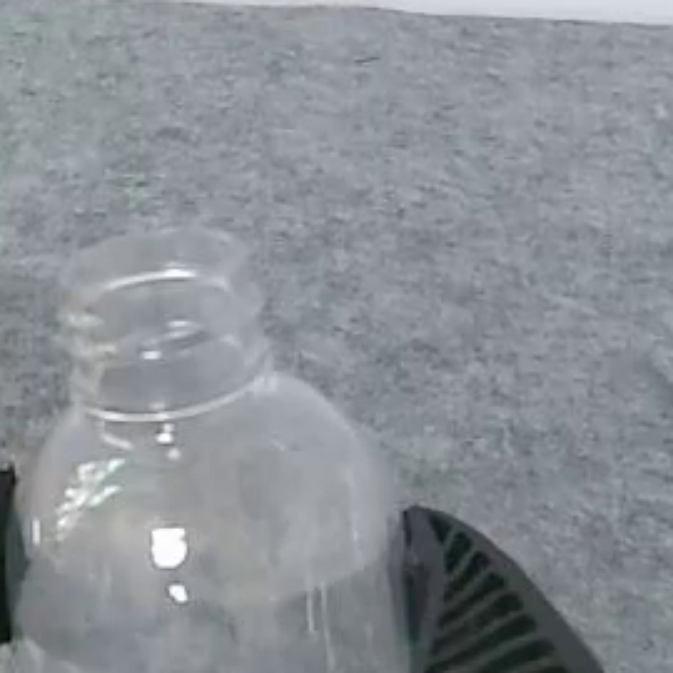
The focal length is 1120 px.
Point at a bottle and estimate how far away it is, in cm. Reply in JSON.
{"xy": [213, 596], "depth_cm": 11.8}
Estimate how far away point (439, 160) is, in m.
0.395
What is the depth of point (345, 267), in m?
0.350
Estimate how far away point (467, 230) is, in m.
0.368
